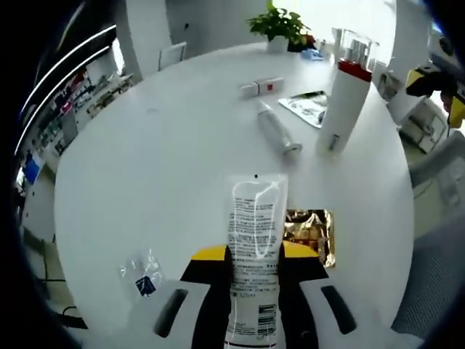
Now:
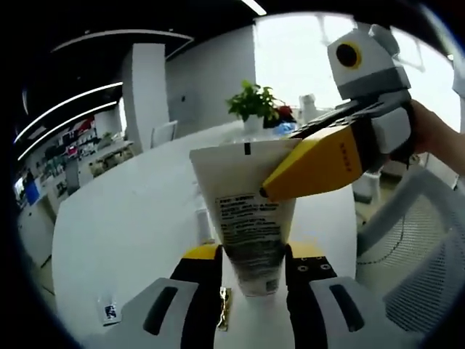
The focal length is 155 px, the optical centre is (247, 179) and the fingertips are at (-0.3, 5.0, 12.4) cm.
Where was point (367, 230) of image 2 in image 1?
[420, 167]
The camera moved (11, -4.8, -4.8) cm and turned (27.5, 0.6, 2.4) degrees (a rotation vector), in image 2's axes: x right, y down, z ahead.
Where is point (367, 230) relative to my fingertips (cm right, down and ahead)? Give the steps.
Match in image 1: (420, 167)
Lens distortion: too large to triangulate
Depth by eye ≈ 19.8 cm
Right of the camera ≈ 20.8 cm
Down from the camera ≈ 9.0 cm
From the fingertips = (right, down, depth) − fingertips = (20.8, 9.0, 19.8) − (-0.3, 5.0, 12.4) = (21.1, 4.0, 7.4) cm
Between the fingers? no
